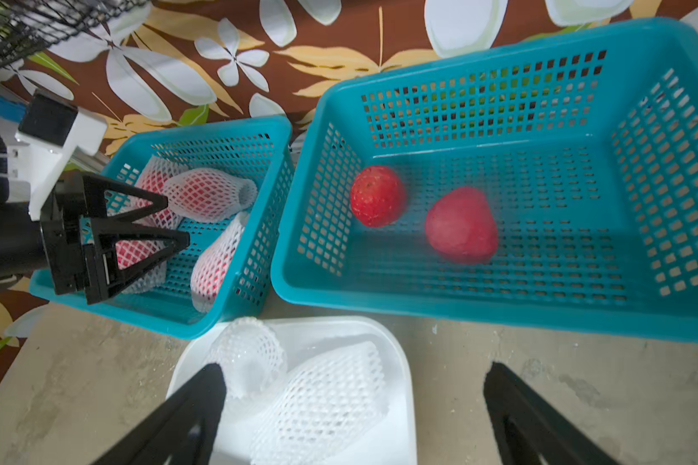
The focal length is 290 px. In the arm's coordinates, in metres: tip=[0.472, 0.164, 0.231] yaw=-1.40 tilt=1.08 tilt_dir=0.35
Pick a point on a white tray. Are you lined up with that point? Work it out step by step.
White tray: pixel (395, 425)
Where the gripper would land if lowered vertically: (428, 407)
Offset right in the image ≈ -0.032 m
Offset up in the image ≈ -0.014 m
Image right, in the arm's axes = (cos(yaw), sin(yaw)) = (cos(-1.40), sin(-1.40)) = (0.170, -0.985)
Image up, in the arm's axes = (-sin(yaw), cos(yaw)) = (0.985, 0.170)
Move = offset right × image right + offset up × image up = -0.032 × (0.170, -0.985) + (-0.014) × (0.985, 0.170) = (-0.019, 0.029) m
Target = tip + move = (0.472, 0.164) + (-0.019, 0.029) = (0.453, 0.193) m
Distance to move = √((-0.019)² + 0.029²) = 0.035 m
Lined up (within 0.02 m)? 0.035 ≥ 0.02, so no
